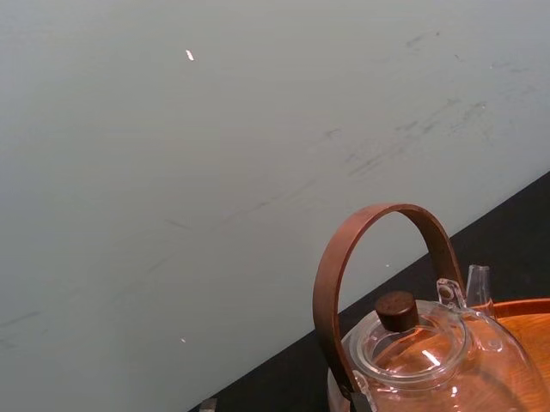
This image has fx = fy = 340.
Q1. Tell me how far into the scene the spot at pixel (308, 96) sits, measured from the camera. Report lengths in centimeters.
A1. 39.6 centimeters

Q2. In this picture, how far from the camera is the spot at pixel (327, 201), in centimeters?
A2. 42.6 centimeters

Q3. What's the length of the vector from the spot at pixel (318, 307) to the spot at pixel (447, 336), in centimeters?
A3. 7.5 centimeters

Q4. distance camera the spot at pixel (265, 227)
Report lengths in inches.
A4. 16.0 inches

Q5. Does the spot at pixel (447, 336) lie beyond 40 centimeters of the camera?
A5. No

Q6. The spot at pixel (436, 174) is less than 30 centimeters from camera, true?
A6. No

